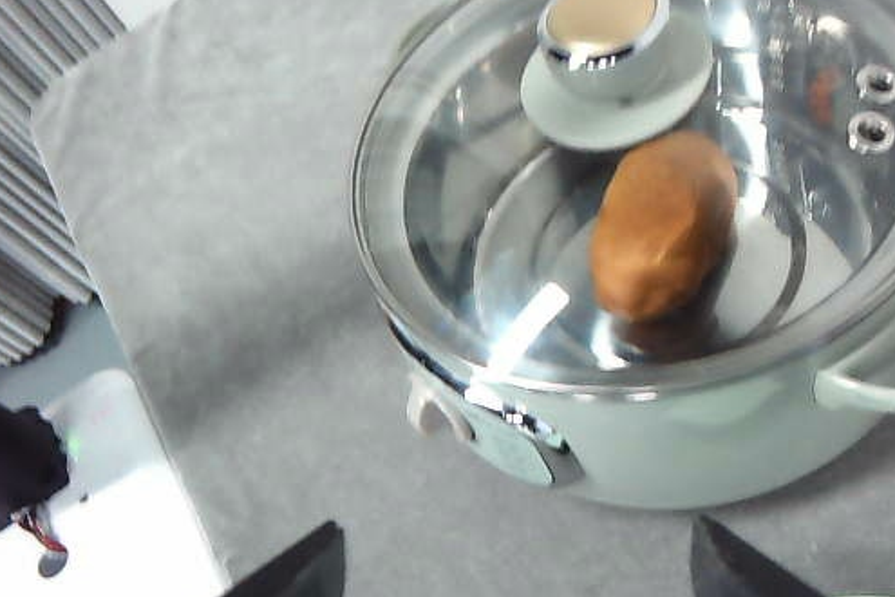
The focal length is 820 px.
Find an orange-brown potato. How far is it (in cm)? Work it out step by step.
Position in the image: (662, 227)
Edge pixels: (621, 321), (706, 137)
Size in pixels = sqrt((706 - 621)^2 + (321 - 137)^2) = 203 px
Physical size ≈ 9.2 cm
Distance from the camera = focal length * physical size / size in pixels = 820 * 9.2 / 203 = 37.2 cm
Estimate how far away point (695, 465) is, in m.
0.31
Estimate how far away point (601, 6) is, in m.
0.28
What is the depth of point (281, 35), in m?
0.65
